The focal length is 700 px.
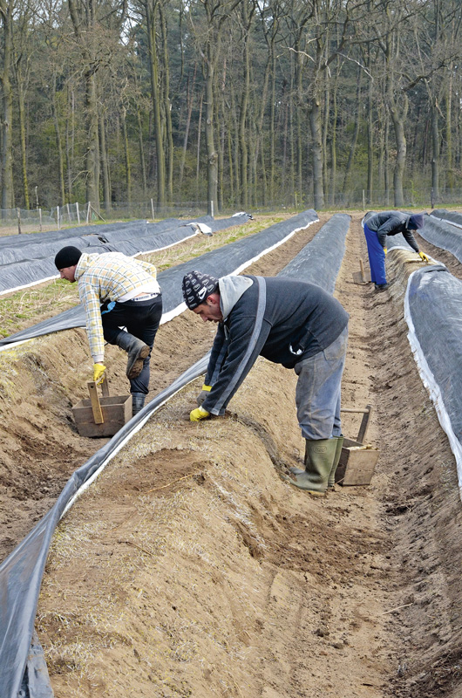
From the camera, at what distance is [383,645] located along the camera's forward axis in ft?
11.2

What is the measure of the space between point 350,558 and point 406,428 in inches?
87.9

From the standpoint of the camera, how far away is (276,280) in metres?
4.58

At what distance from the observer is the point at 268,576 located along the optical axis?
3.83 metres

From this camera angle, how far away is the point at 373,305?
1162cm

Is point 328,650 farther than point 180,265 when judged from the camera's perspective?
No

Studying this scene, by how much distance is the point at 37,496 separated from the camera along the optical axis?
16.2ft

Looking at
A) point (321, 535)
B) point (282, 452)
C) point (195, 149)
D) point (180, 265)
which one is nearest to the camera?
point (321, 535)

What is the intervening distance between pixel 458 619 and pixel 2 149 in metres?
37.9

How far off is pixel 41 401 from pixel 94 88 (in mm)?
25294

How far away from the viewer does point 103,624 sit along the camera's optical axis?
9.07 feet

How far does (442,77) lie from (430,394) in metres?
39.8

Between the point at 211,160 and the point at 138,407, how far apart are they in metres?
31.5

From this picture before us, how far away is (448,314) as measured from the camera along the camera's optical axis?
24.3 ft

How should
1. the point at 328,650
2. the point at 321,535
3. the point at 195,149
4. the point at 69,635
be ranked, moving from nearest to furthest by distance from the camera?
the point at 69,635
the point at 328,650
the point at 321,535
the point at 195,149

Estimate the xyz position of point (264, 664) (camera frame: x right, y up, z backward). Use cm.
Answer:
(15, -141, -314)

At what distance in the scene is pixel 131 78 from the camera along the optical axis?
45.7 metres

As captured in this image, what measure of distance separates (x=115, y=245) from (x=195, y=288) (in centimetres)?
1336

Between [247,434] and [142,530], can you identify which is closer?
[142,530]

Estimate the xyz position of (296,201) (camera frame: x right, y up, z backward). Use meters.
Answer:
(4.03, 9.06, -43.12)

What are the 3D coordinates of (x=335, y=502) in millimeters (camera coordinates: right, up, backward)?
(740, -1093, -5000)

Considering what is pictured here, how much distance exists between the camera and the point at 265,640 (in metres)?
3.32
